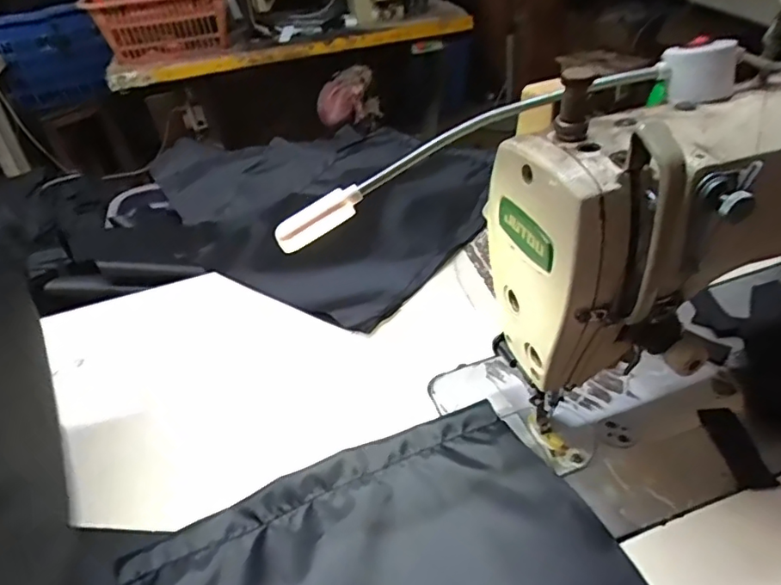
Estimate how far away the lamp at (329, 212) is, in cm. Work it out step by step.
Edge pixels: (283, 221), (740, 58)
Real size ≈ 27.5 cm
Size in pixels = sqrt((740 - 283)^2 + (221 - 58)^2) = 485 px
Focal length ≈ 580 px
Depth = focal length * real size / size in pixels = 580 * 27.5 / 485 = 32.9 cm
